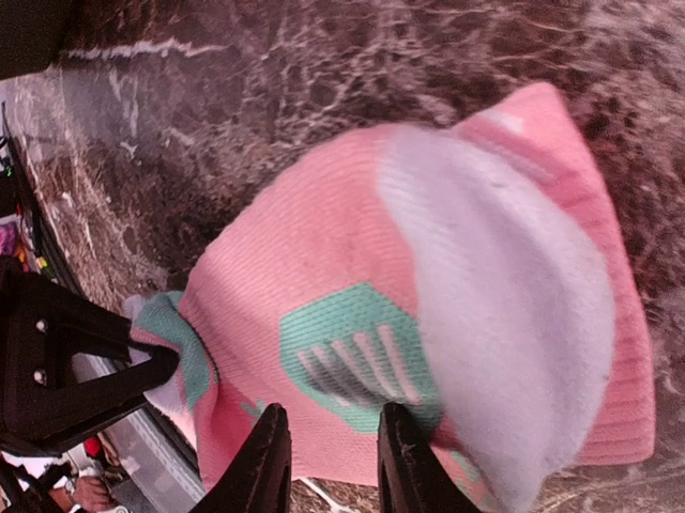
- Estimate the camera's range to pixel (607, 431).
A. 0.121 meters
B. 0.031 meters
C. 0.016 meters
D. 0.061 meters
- D
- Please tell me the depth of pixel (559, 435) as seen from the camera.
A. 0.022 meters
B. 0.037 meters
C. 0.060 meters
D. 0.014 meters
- C
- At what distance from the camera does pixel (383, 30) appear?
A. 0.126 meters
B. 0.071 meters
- B
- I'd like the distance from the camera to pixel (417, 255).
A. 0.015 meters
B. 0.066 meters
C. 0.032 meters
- B
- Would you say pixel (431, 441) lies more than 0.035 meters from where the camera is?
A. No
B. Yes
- B
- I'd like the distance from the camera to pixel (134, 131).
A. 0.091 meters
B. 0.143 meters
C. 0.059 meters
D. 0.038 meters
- B
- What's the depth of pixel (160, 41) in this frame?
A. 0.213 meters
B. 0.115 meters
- B
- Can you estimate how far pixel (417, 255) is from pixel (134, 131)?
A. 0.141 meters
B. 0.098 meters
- A
